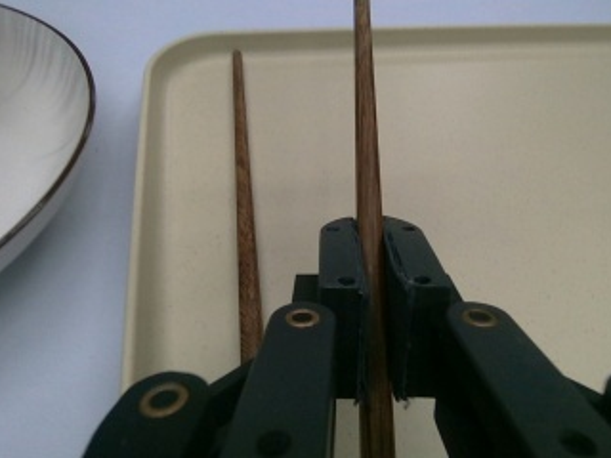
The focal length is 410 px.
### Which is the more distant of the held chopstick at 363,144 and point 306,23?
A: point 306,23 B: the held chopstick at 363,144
A

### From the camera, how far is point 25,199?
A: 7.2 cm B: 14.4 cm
B

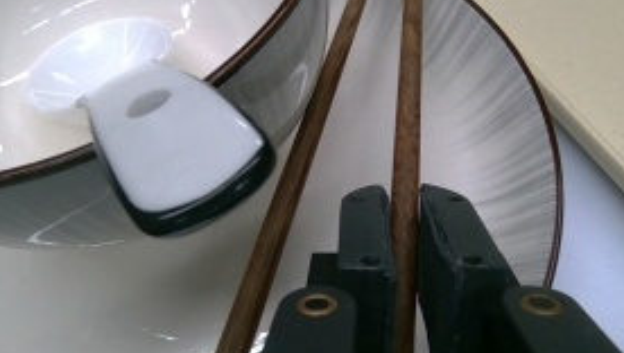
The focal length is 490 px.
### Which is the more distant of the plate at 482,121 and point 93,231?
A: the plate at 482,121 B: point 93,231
A

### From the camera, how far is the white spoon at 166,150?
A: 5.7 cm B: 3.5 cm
A

